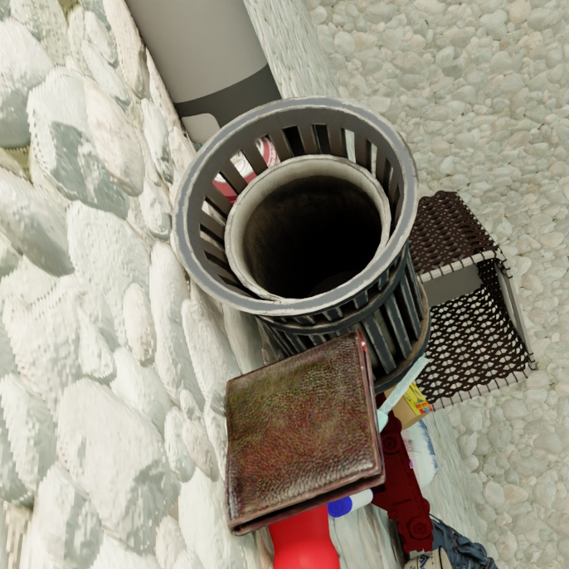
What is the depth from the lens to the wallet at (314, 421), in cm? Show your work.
Opposite edges: (360, 333), (236, 534)
Real size parallel to the image plane ≈ 14.6 cm
Size in pixels = √((360 − 236)² + (534 − 333)²) = 236 px
Focal length ≈ 760 px
Depth = focal length × real size / size in pixels = 760 × 14.6 / 236 = 47.0 cm
